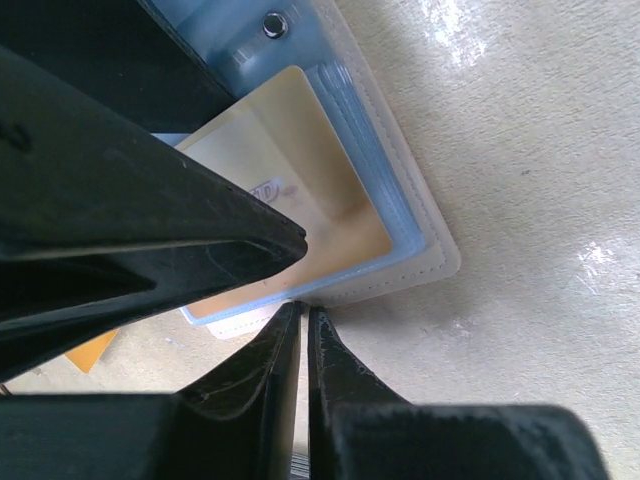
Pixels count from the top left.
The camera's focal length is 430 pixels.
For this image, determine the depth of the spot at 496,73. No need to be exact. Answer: about 0.10 meters
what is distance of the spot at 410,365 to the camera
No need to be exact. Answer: about 0.14 meters
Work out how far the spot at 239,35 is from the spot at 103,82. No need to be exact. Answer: about 0.04 meters
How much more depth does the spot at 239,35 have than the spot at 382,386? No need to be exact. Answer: about 0.03 meters
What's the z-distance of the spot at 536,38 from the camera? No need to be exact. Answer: about 0.09 meters
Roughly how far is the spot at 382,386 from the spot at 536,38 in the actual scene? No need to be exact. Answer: about 0.08 meters
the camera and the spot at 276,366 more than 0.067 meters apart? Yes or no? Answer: yes
